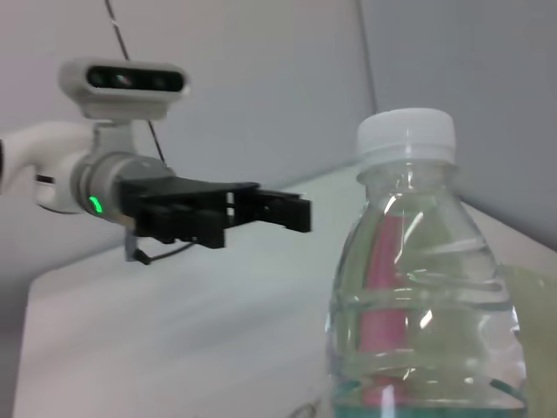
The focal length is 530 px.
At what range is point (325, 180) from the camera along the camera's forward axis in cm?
87.4

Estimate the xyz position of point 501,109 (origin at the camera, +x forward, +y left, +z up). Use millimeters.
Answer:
(611, -250, 116)

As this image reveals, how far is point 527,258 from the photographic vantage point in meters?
0.586

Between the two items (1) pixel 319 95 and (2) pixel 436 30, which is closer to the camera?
(2) pixel 436 30

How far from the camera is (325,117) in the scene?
34.25 inches

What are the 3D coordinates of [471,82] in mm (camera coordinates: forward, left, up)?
(642, -226, 155)

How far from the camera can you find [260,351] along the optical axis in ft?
1.772

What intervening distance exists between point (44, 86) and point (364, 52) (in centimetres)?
47.4

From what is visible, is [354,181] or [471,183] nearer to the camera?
[471,183]

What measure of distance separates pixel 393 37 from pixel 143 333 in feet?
1.716

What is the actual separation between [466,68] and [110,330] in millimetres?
529

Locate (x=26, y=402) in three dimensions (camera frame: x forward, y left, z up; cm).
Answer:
(54.6, 26.5, -19.7)

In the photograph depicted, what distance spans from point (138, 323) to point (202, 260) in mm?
131

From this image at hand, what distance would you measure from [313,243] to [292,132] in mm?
234

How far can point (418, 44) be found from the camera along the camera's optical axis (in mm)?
711

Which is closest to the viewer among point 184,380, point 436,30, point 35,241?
point 184,380

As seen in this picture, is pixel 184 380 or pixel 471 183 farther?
pixel 471 183

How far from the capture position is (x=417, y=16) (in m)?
0.692

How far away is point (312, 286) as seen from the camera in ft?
2.042

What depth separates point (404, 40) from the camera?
2.416 ft

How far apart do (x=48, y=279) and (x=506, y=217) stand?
0.636 metres

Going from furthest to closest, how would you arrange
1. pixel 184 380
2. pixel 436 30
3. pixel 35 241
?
1. pixel 35 241
2. pixel 436 30
3. pixel 184 380

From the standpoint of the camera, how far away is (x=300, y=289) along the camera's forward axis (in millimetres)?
622
